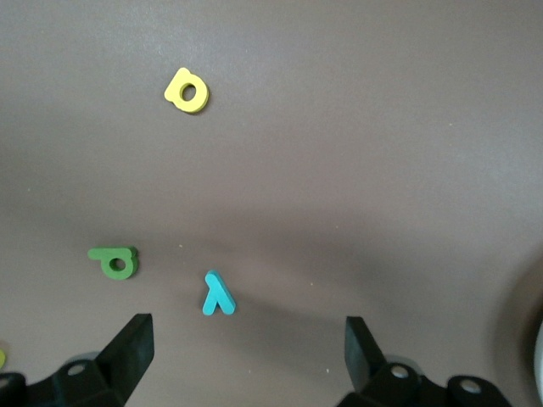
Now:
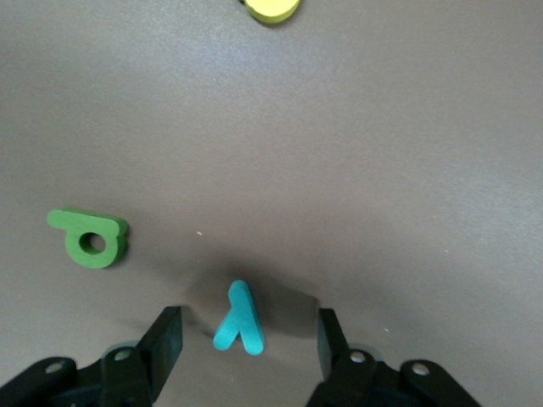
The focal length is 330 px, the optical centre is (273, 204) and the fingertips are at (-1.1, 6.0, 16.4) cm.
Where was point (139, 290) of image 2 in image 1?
[152, 288]
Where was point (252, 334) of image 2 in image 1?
[225, 301]
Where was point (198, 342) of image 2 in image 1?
[195, 313]
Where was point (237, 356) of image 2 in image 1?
[220, 317]
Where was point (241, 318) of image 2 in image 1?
[216, 293]
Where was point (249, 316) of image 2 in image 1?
[221, 291]
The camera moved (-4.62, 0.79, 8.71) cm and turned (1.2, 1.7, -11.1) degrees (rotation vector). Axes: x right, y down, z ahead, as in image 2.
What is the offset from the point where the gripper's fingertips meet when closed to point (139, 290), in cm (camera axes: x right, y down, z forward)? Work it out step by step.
Same point in image 1: (152, 288)
Lens distortion: small
With the camera's turn undone = (152, 288) rotated by (-1.2, -1.7, 11.1) degrees = (125, 270)
Disparity in y = 270 - 290 = -20 px
Pixels from centre = 270 - 204 = 66 px
Depth = (focal length * move down - pixels from centre * move ahead) / disparity = (330 * 0.79 - 66 * 8.71) / (-20) = (260.7 - 574.86) / (-20) = -314.16 / (-20) = 15.7 cm
Right of the camera = (x - centre x) * depth / focal length = (139 - 273) * 15.7 / 330 = -6.4 cm
Down from the camera = (y - centre y) * depth / focal length = (290 - 204) * 15.7 / 330 = 4.1 cm
From the fingertips = (right, down, depth) - fingertips = (-6.4, 4.1, 15.7) - (-1.1, 6.0, 16.4) = (-5.3, -1.9, -0.7) cm
Between the fingers? no
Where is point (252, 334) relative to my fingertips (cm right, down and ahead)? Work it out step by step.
Same point in image 1: (225, 301)
Lens distortion: small
With the camera's turn undone = (225, 301) rotated by (-1.2, -1.7, 11.1) degrees = (196, 297)
Disparity in x = 196 - 252 = -56 px
Pixels from centre = 196 - 273 = -77 px
Depth = (focal length * move right - pixels from centre * move ahead) / disparity = (330 * (-4.62) - (-77) * 8.71) / (-56) = (-1524.6 - (-670.67)) / (-56) = -853.93 / (-56) = 15.2 cm
Right of the camera = (x - centre x) * depth / focal length = (252 - 273) * 15.2 / 330 = -1.0 cm
Down from the camera = (y - centre y) * depth / focal length = (334 - 204) * 15.2 / 330 = 6.0 cm
From the fingertips = (right, down, depth) - fingertips = (-1.0, 6.0, 15.2) - (-1.1, 6.0, 16.4) = (0.1, 0.0, -1.2) cm
Between the fingers? yes
